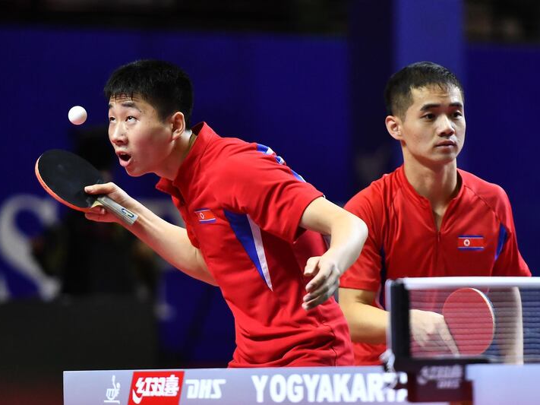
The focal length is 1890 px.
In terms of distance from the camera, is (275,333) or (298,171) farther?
(298,171)

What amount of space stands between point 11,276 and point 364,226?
10.9 meters

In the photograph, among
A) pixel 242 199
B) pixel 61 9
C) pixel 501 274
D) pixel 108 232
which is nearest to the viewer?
pixel 242 199

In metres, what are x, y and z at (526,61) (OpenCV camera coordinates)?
(2.47, -1.36, 18.20)

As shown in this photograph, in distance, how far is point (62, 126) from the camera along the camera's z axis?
16535 mm

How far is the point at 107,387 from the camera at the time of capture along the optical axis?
5075 mm

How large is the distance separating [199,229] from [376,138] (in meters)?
8.87

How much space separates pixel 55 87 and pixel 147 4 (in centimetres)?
188

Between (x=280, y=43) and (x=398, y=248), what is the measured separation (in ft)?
32.8

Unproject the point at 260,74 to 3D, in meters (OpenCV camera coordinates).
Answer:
(-0.09, -1.18, 17.39)

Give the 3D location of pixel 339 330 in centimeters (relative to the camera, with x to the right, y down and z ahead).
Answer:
(24, 44, 642)

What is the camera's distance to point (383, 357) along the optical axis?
494cm

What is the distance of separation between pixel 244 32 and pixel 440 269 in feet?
33.2

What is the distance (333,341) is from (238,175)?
0.66 meters

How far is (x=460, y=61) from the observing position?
15106 mm

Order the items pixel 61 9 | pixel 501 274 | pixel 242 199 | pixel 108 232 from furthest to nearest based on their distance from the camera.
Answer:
pixel 61 9 → pixel 108 232 → pixel 501 274 → pixel 242 199

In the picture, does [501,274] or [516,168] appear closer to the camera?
[501,274]

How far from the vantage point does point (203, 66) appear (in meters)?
17.2

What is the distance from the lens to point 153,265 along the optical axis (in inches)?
653

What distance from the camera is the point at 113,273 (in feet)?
48.5

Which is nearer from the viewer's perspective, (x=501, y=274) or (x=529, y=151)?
(x=501, y=274)

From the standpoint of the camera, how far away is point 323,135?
691 inches

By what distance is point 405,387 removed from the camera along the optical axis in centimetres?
483
